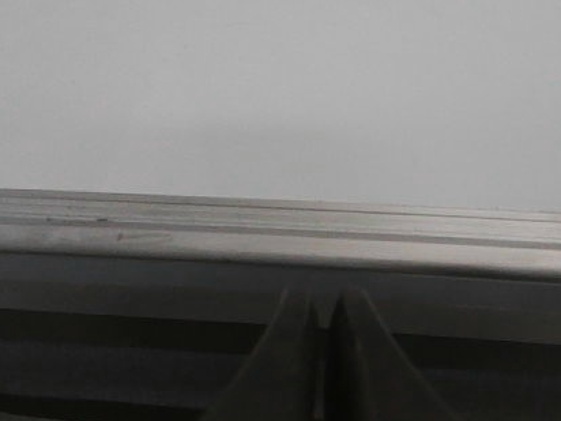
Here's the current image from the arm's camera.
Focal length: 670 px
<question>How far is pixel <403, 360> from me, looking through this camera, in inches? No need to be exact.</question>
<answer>approximately 4 inches</answer>
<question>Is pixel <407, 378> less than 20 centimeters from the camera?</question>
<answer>yes</answer>
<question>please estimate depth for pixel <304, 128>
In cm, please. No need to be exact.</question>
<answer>approximately 21 centimeters</answer>
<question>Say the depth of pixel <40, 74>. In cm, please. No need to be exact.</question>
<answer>approximately 23 centimeters</answer>
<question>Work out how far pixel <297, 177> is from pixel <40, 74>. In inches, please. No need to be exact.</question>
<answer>approximately 4 inches</answer>
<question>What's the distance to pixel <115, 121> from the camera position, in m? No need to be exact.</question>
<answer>approximately 0.22 meters</answer>
